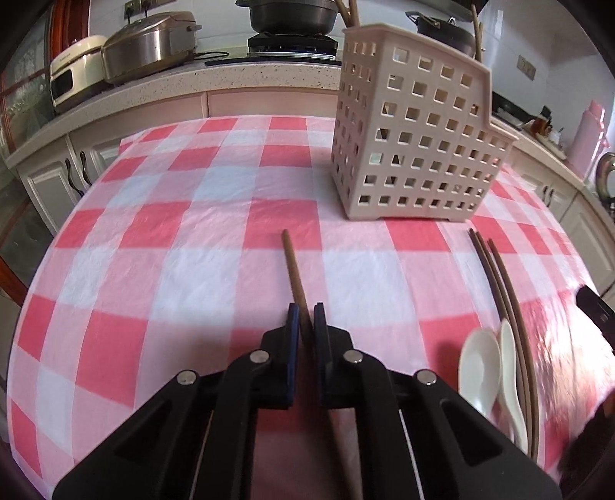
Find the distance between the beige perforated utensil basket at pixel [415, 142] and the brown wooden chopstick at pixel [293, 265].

roughly 11.8 centimetres

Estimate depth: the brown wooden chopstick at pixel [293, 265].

Its depth is about 15.5 centimetres.

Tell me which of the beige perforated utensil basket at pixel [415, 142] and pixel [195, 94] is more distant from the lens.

Pixel [195, 94] is the farther one.

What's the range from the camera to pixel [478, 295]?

About 15.0 centimetres.

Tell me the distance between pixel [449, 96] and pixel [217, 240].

It comes to 19.0 centimetres.

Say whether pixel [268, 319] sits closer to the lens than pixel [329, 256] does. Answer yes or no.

yes

